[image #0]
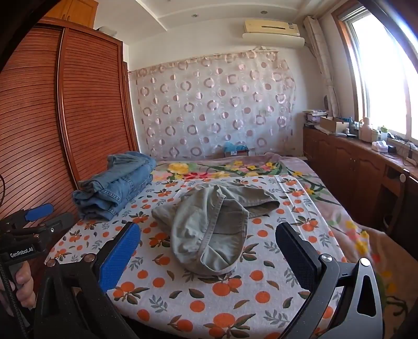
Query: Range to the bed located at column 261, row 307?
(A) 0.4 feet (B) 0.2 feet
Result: (A) 0.4 feet
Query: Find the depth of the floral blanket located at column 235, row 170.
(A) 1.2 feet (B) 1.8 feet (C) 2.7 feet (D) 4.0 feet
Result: (D) 4.0 feet
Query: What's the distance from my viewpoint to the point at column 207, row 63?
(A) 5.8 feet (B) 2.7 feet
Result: (A) 5.8 feet
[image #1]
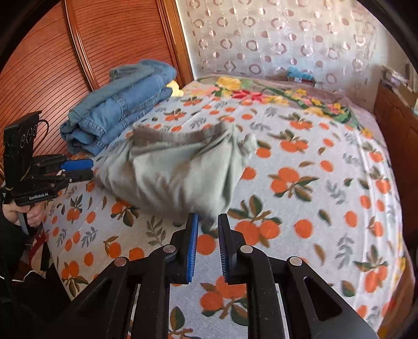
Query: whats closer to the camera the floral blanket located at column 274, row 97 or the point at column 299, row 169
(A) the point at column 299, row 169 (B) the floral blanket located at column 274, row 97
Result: (A) the point at column 299, row 169
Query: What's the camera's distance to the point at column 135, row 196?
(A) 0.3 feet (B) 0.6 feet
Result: (B) 0.6 feet
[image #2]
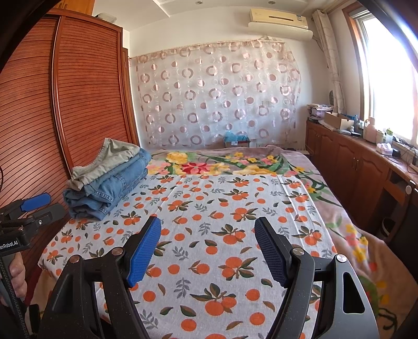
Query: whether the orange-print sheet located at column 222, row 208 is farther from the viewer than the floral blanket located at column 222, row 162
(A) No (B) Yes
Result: (A) No
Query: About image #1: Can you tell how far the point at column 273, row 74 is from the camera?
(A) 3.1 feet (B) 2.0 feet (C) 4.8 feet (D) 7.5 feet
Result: (C) 4.8 feet
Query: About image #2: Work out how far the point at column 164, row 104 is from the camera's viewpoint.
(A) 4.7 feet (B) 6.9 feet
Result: (B) 6.9 feet
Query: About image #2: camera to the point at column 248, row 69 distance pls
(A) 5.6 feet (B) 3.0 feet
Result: (A) 5.6 feet
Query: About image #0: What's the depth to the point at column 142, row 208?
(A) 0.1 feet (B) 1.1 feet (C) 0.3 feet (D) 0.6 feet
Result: (B) 1.1 feet
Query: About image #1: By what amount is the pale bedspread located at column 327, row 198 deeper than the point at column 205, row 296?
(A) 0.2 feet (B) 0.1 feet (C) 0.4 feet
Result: (B) 0.1 feet
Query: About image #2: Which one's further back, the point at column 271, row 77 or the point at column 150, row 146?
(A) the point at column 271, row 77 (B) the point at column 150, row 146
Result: (B) the point at column 150, row 146
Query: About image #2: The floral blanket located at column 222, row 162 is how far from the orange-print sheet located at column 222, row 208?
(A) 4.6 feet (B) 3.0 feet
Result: (B) 3.0 feet
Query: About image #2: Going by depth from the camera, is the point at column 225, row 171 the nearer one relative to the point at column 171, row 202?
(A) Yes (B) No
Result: (B) No
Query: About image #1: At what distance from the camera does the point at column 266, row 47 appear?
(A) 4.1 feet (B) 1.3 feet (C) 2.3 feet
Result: (A) 4.1 feet
